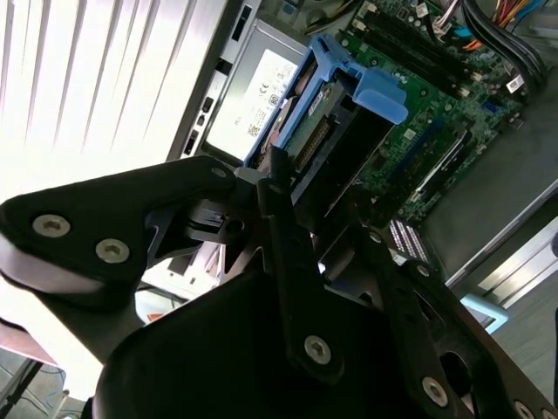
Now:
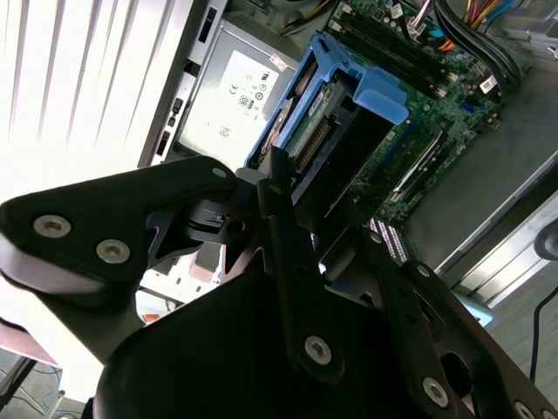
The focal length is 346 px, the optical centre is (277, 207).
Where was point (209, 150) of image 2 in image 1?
[235, 149]
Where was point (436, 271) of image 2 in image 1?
[459, 271]
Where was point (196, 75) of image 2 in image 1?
[227, 74]
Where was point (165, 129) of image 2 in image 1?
[193, 128]
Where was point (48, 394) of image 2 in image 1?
[51, 393]
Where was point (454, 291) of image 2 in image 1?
[471, 291]
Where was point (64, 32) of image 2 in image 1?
[85, 31]
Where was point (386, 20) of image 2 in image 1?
[411, 19]
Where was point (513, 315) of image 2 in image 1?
[518, 316]
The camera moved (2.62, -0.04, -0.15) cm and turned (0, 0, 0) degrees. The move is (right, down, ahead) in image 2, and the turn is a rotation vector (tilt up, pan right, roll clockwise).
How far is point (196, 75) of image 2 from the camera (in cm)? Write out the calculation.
Same point in image 1: (227, 74)
Lens distortion: small
Corrected for the turn = (227, 74) rotated by (0, 0, 0) degrees = (227, 74)
Disparity in x = 227 - 196 = 31 px
Pixels from centre = 227 - 277 = -50 px
Depth = (focal length * move right - pixels from centre * move ahead) / disparity = (346 * 2.62 - (-50) * (-0.15)) / 31 = (906.52 - 7.5) / 31 = 899.02 / 31 = 29.0 cm
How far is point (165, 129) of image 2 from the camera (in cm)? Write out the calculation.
Same point in image 1: (193, 128)
Lens distortion: small
Corrected for the turn = (193, 128) rotated by (0, 0, 0) degrees = (193, 128)
Disparity in x = 193 - 165 = 28 px
Pixels from centre = 193 - 277 = -84 px
Depth = (focal length * move right - pixels from centre * move ahead) / disparity = (346 * 2.62 - (-84) * (-0.15)) / 28 = (906.52 - 12.6) / 28 = 893.92 / 28 = 31.9 cm
